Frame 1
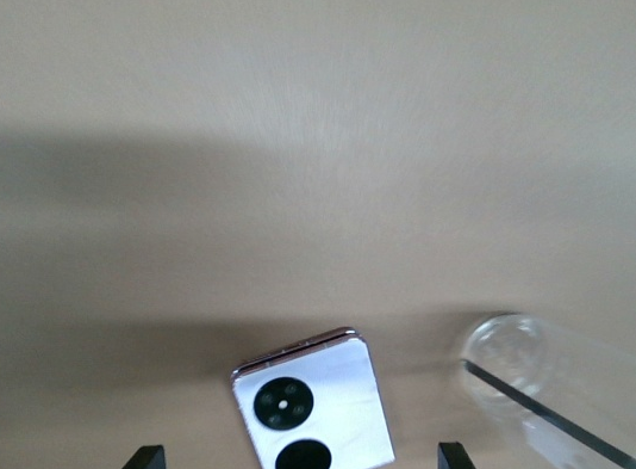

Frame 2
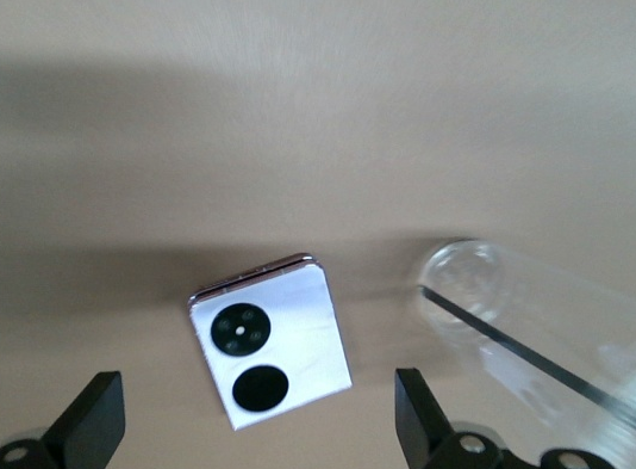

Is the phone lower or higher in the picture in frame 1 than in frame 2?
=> Lower.
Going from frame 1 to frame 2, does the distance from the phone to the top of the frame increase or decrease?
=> Decrease.
